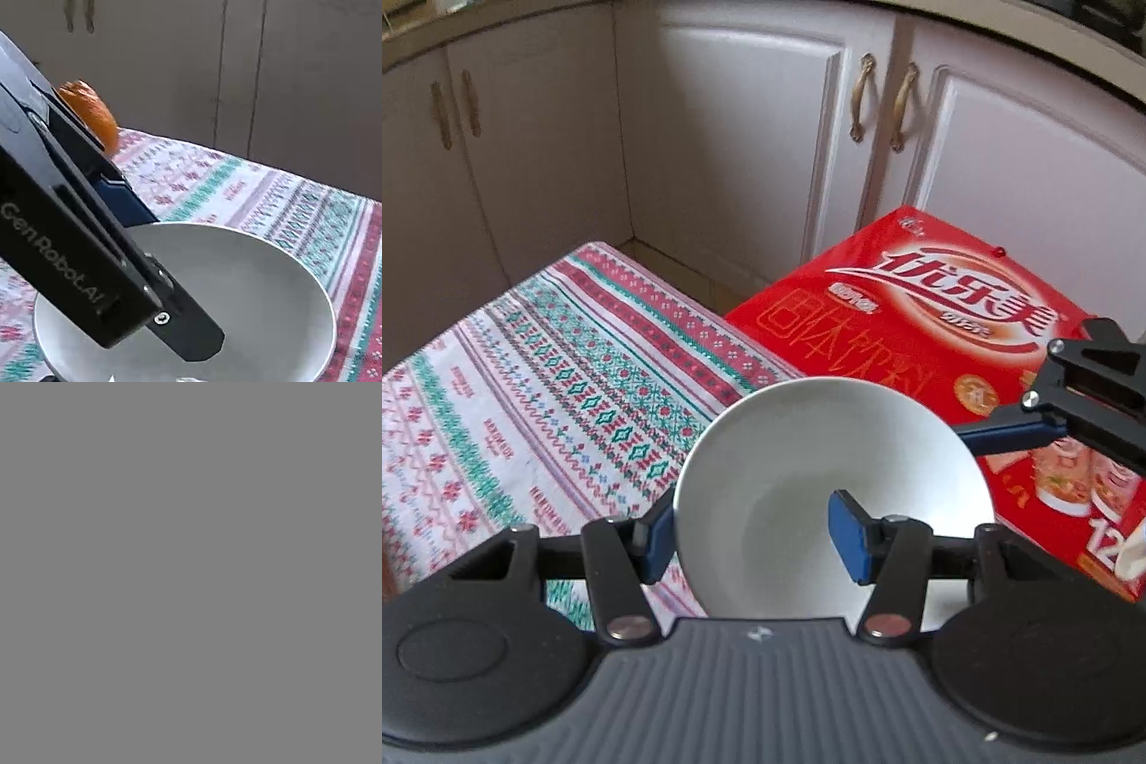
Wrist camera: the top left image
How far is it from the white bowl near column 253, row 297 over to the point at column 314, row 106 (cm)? 87.8 cm.
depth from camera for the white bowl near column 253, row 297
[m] 0.178 m.
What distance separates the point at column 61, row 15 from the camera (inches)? 44.7 in.
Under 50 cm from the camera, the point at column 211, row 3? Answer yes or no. No.
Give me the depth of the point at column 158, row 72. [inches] 43.6 in.
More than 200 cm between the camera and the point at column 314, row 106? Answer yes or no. No.
